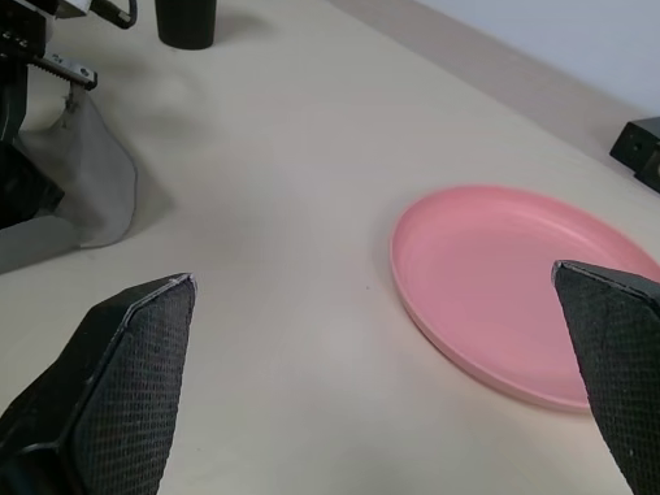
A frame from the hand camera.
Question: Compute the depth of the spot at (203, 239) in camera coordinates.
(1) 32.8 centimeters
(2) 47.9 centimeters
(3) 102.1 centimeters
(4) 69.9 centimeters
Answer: (1) 32.8 centimeters

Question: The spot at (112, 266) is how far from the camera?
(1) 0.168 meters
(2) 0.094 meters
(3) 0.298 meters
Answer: (3) 0.298 meters

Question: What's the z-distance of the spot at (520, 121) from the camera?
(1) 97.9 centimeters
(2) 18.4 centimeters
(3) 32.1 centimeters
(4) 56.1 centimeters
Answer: (4) 56.1 centimeters

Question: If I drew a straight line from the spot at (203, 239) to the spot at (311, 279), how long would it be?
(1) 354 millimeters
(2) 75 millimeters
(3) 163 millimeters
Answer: (2) 75 millimeters

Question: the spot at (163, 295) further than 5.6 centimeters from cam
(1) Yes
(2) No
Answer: (1) Yes

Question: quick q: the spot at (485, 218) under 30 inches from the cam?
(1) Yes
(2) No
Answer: (1) Yes

